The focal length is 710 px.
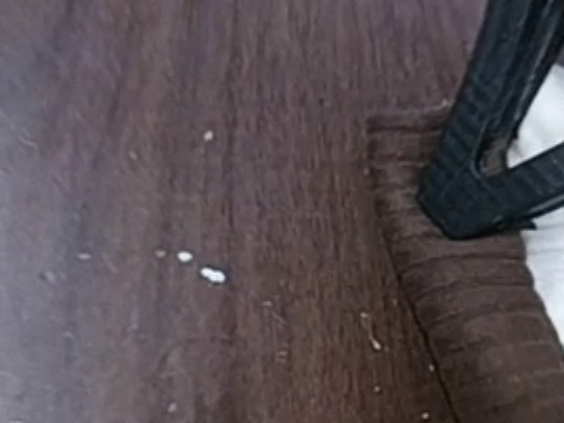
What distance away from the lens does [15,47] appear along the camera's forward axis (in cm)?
15.6

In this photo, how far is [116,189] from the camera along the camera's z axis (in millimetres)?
152

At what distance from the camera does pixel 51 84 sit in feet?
0.511

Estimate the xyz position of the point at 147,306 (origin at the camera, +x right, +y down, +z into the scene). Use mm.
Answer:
(-28, 20, 146)

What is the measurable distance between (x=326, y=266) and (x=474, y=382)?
41 millimetres

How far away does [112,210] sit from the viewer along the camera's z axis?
0.151m

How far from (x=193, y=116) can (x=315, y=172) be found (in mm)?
31

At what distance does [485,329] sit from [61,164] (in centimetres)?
9.8

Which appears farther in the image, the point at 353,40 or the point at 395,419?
the point at 353,40

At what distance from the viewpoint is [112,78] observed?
0.524 ft

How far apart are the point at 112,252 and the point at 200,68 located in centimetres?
4.9

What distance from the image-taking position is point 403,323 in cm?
15.7

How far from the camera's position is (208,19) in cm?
17.0

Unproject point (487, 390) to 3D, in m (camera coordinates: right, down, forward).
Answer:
(0.043, 0.040, 0.146)

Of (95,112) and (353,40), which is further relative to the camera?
(353,40)

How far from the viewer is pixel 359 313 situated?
0.512 ft

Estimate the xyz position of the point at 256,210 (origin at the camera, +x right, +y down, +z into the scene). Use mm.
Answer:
(-6, 0, 158)

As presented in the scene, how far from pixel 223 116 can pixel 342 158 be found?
0.030m

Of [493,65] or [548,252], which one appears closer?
[493,65]

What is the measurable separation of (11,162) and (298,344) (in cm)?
7.3

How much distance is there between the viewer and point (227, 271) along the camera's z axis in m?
0.152
